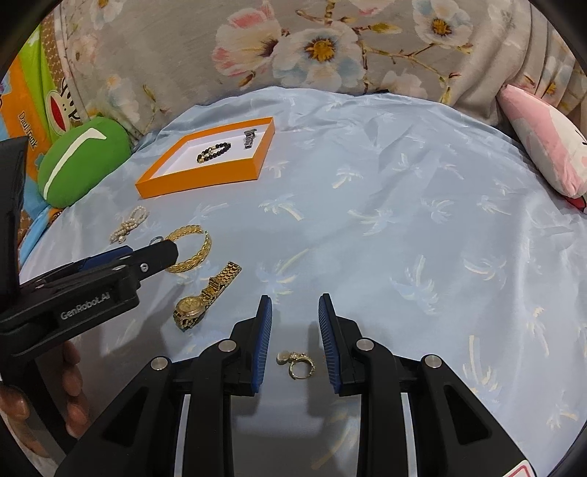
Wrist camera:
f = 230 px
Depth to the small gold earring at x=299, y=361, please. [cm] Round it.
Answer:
It's about 13 cm away.
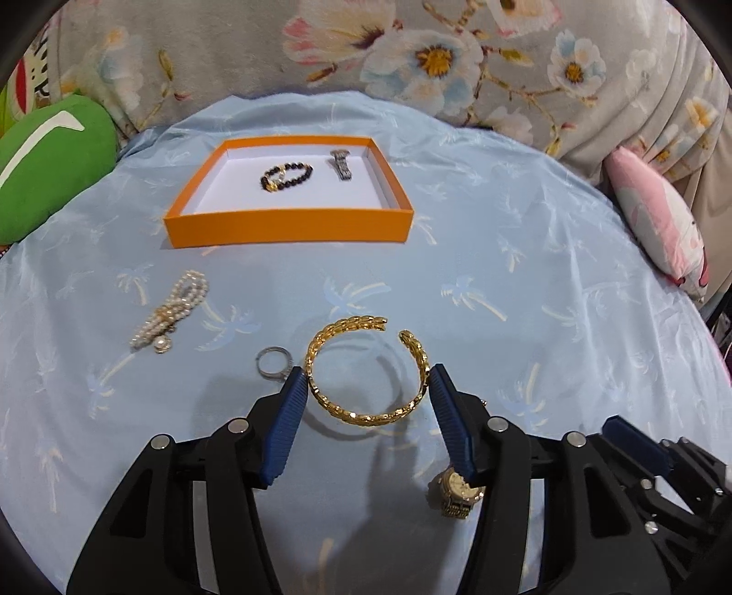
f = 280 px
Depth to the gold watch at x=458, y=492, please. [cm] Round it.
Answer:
It's about 10 cm away.
